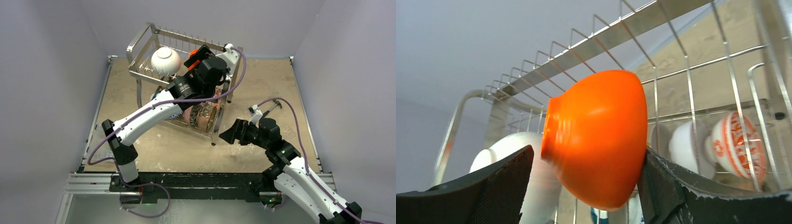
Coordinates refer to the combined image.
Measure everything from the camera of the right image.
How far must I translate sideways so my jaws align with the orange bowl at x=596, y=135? right 0.3 inches
